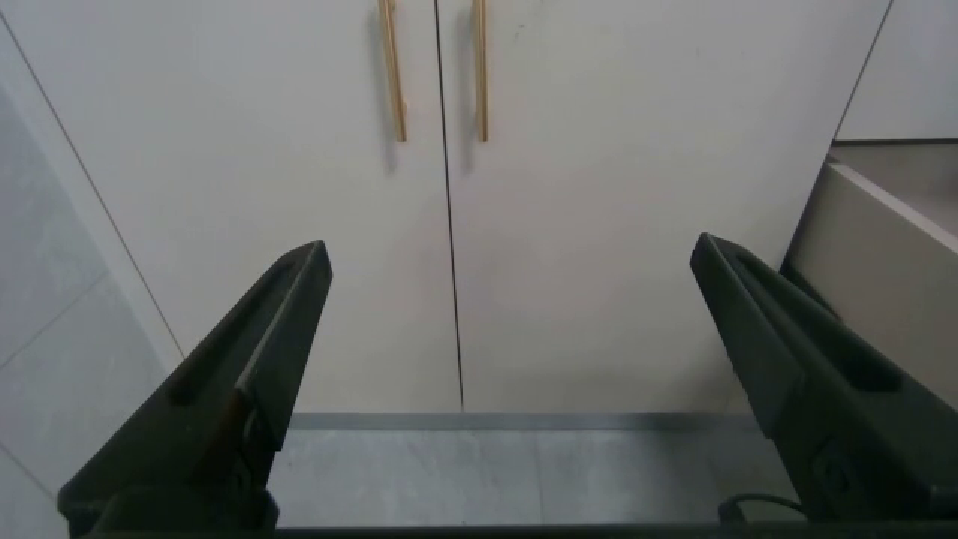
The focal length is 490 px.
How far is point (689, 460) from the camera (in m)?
0.826
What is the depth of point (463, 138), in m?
0.506
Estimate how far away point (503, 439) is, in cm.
86.1
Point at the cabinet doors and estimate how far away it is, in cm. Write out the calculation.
Pixel: (599, 225)
Edges: (452, 206), (803, 206)
Apparent size = 803 - 452 = 351 px
Actual size ≈ 40.1 cm
Distance = focal length * actual size / apparent size = 490 * 40.1 / 351 = 56.0 cm
